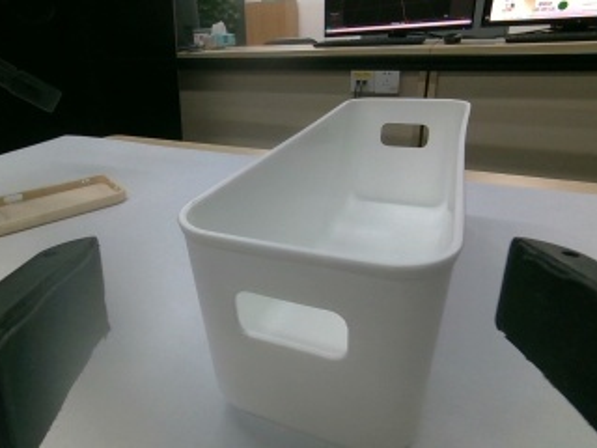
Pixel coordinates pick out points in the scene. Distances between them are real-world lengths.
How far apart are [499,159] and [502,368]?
1.41 m

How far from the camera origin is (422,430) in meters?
0.18

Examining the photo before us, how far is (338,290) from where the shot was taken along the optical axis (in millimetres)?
126

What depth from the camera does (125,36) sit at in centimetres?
138.3

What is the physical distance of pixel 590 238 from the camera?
1.082 feet

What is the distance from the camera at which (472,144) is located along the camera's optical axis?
1476 millimetres

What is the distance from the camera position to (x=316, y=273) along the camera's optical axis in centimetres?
12.6

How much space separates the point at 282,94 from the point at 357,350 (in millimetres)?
1593

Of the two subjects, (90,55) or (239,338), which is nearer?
(239,338)

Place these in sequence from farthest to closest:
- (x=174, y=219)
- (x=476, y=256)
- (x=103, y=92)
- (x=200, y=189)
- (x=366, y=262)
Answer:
(x=103, y=92), (x=200, y=189), (x=174, y=219), (x=476, y=256), (x=366, y=262)

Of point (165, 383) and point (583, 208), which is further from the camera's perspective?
point (583, 208)

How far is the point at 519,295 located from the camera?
0.09 meters

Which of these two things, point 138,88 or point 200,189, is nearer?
point 200,189

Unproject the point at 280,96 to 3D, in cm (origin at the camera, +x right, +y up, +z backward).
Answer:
(-7.4, 51.5, -163.1)

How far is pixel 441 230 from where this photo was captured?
337 mm

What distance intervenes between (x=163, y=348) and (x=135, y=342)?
0.02 m

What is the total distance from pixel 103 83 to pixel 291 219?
1.56 meters

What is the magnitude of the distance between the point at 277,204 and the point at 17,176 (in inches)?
17.32

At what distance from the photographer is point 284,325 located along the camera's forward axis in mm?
238

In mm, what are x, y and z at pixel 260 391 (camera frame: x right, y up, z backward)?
(-16, -69, -167)

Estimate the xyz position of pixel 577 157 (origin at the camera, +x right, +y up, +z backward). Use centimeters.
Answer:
(89.1, 21.3, -137.9)

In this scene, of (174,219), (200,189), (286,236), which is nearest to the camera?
(286,236)

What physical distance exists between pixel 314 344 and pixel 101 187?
342mm
